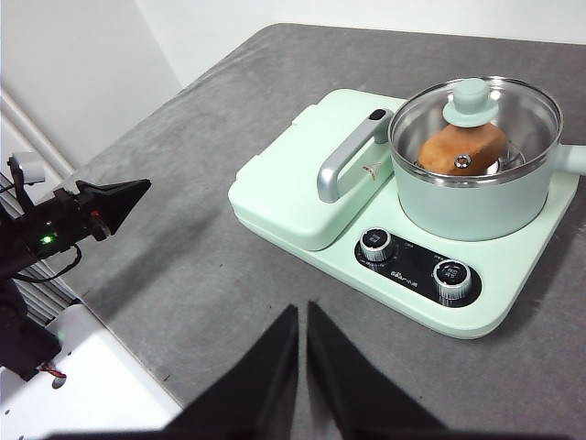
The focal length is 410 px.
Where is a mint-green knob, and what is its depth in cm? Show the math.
Position in the image: (472, 107)
Edges: (457, 84), (478, 125)
Size in pixels = sqrt((478 - 457)^2 + (125 - 84)^2) = 46 px
Actual size: about 4.2 cm
Depth = focal length * actual size / size in pixels = 410 * 4.2 / 46 = 37.4 cm
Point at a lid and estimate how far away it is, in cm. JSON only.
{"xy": [273, 196], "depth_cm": 50.9}
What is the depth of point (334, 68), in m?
0.840
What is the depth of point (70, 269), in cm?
64.2
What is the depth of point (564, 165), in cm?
38.7
